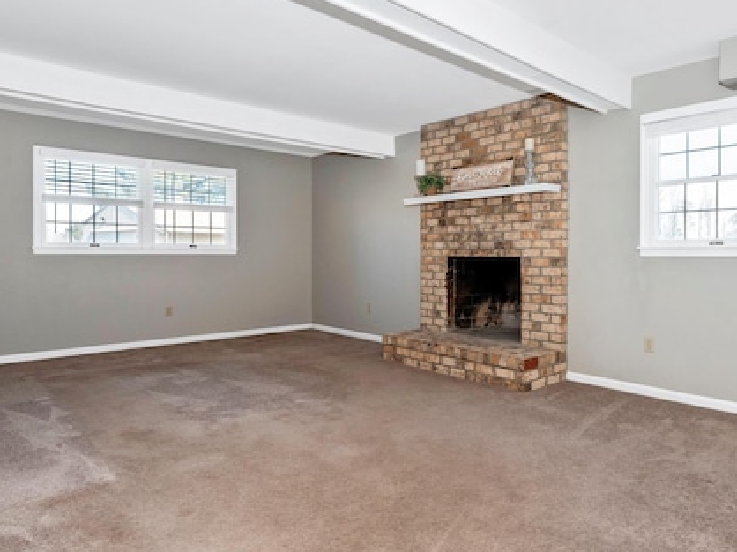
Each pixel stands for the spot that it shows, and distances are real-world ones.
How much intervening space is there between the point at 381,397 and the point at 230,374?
165 centimetres

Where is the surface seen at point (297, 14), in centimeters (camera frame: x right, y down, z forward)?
(-41, -156, 328)

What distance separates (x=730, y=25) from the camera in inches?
122

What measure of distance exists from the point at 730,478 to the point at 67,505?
3.13 m

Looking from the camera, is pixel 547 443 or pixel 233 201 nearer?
pixel 547 443

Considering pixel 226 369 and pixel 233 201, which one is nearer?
pixel 226 369

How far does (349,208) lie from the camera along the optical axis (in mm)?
7257

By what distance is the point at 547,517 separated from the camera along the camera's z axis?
2.27 m

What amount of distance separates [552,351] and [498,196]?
1561 millimetres

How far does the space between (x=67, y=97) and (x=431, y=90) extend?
9.44 ft

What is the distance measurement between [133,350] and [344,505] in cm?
475

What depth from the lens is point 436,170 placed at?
19.1ft

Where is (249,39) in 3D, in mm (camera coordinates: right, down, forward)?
(-774, -1576, 3712)

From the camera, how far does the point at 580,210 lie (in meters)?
4.49

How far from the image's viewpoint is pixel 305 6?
2.96 m

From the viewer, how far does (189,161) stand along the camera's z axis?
22.7 ft

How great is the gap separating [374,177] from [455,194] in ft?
6.00

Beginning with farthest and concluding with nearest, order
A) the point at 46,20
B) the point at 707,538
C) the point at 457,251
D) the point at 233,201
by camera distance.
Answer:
the point at 233,201, the point at 457,251, the point at 46,20, the point at 707,538

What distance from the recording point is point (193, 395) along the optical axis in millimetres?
4483

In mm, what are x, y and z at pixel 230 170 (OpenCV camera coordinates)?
(-1734, -1363, 7216)

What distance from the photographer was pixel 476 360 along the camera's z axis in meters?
4.62

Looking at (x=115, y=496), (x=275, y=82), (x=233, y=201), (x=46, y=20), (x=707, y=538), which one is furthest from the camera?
(x=233, y=201)

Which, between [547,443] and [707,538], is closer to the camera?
[707,538]
